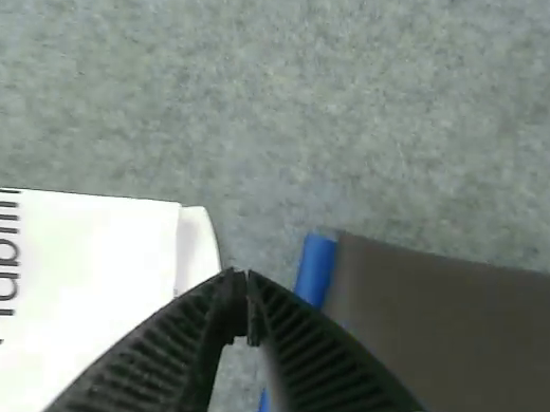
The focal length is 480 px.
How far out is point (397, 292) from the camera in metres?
0.223

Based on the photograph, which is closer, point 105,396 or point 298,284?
point 105,396

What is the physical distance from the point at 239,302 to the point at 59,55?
17.4 centimetres

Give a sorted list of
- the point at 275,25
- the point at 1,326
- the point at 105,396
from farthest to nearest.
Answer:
the point at 275,25
the point at 1,326
the point at 105,396

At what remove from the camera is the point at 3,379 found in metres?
0.216

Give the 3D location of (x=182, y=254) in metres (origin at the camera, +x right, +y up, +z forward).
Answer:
(-0.045, -0.023, 0.233)

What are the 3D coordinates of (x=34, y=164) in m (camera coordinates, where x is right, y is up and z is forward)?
(-0.113, 0.020, 0.227)

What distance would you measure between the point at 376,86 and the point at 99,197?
150 millimetres

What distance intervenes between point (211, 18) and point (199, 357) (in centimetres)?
19.3

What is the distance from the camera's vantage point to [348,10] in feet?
0.830

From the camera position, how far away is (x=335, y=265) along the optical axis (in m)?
0.223

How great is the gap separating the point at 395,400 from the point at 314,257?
0.455 feet

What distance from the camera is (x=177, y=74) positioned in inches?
9.41

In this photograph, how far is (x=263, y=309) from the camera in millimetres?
113

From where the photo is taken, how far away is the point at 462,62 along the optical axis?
0.856 ft

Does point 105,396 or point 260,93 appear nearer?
point 105,396

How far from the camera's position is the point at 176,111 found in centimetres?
23.8

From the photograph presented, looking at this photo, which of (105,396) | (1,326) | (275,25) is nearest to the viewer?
(105,396)

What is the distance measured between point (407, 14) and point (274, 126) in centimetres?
9.4

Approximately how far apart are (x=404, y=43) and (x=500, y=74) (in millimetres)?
56

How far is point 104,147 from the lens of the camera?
0.232 metres

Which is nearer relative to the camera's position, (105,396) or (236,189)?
(105,396)

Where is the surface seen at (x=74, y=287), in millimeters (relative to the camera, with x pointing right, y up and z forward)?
(-93, -38, 223)
